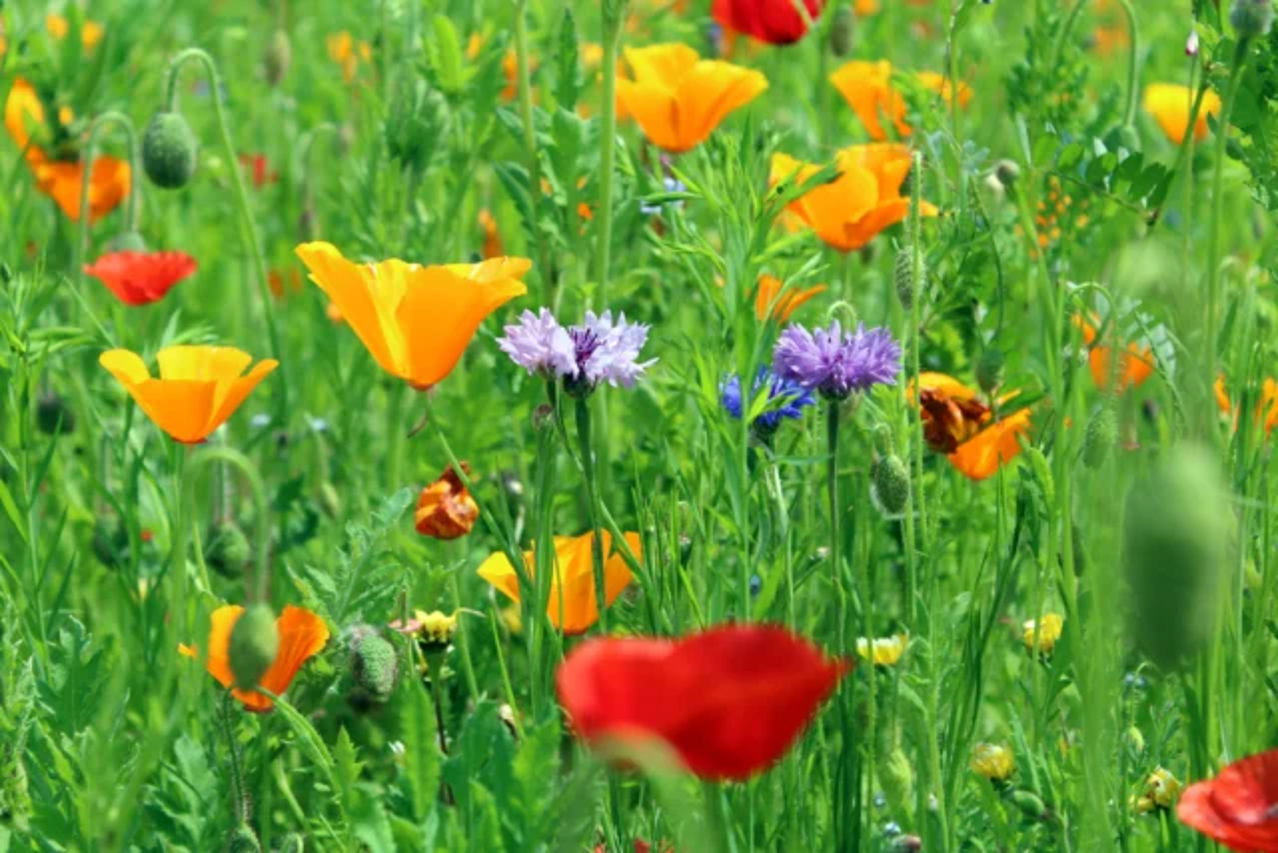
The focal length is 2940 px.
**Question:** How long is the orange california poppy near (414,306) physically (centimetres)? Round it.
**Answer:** 6 cm.

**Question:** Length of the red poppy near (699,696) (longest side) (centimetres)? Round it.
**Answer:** 5 cm.

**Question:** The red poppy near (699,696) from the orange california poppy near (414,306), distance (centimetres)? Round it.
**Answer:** 30 cm.

